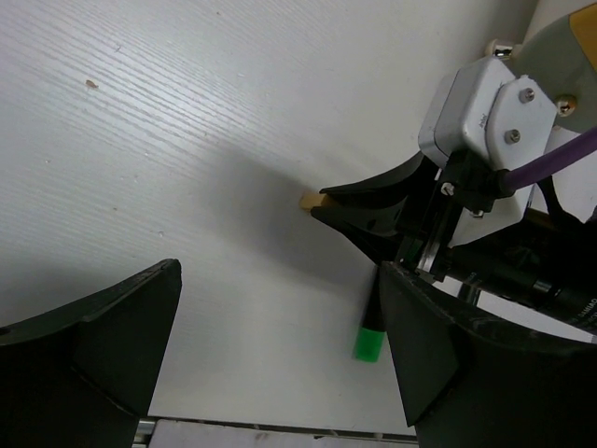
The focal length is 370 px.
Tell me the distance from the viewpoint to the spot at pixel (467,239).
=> 184mm
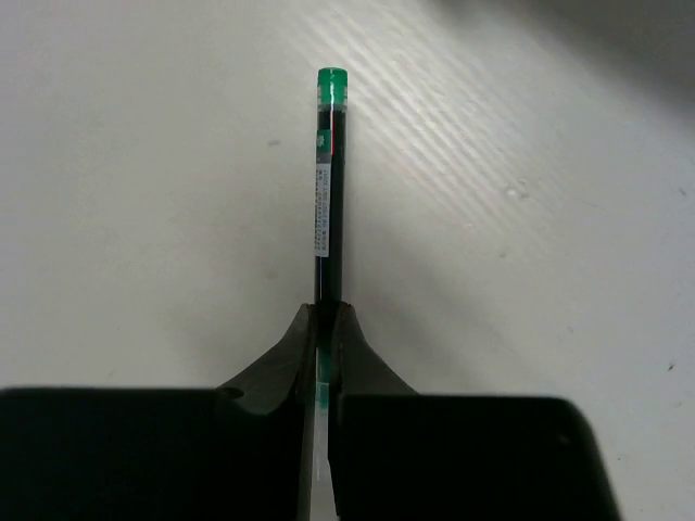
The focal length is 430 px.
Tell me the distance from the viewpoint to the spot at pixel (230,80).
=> 160mm
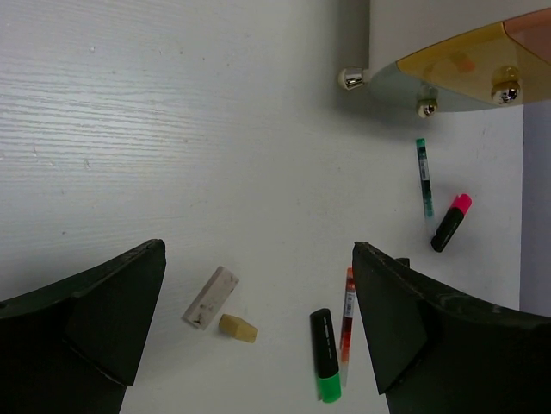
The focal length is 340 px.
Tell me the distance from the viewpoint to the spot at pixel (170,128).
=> 279mm
